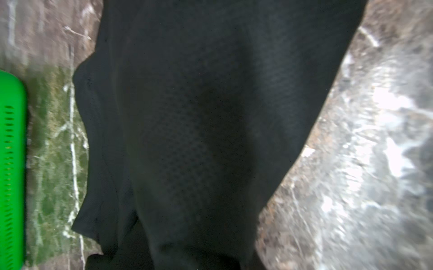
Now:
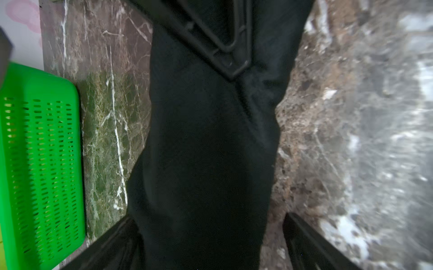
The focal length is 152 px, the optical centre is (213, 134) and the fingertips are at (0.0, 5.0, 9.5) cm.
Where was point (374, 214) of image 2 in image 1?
out of view
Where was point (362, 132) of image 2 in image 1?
[335, 195]
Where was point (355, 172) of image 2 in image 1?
[326, 233]
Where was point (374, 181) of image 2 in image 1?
[342, 244]
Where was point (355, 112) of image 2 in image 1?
[331, 175]
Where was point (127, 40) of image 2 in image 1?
[94, 45]
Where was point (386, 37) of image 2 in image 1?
[363, 108]
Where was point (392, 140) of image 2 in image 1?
[361, 208]
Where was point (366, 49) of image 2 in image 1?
[344, 115]
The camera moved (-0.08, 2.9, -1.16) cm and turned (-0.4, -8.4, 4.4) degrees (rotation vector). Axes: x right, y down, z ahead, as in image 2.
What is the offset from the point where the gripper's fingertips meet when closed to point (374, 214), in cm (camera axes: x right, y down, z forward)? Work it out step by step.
Match in image 1: out of view, so can't triangulate
Estimated depth ~ 9.2 cm
Right of the camera ~ 9.9 cm
Down from the camera ~ 4.6 cm
Offset = (right, down, depth) - fingertips = (9.9, 4.6, 9.2) - (0.0, 5.0, 9.5) = (9.9, -0.4, -0.3) cm
If I closed now, would that point be between the fingertips? no
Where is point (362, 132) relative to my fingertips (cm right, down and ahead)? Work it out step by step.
Match in image 1: (335, 195)
Lens distortion: small
Without the rotation = (335, 195) rotated by (0.4, 8.4, -4.4) degrees = (382, 191)
Disparity in y = 191 - 132 = 59 px
Pixels from centre = 191 - 134 = 57 px
Depth = (focal length * move down - pixels from centre * move ahead) / disparity = (152 * 2.9 - 57 * (-1.16)) / 59 = (440.8 - (-66.12)) / 59 = 506.92 / 59 = 8.6 cm
Right of the camera = (x - centre x) * depth / focal length = (362 - 213) * 8.6 / 152 = 8.4 cm
Down from the camera = (y - centre y) * depth / focal length = (132 - 134) * 8.6 / 152 = -0.1 cm
Offset = (right, down, depth) - fingertips = (8.4, -0.1, 8.6) - (0.0, 5.0, 9.5) = (8.4, -5.1, -0.9) cm
If I closed now, would that point be between the fingertips? no
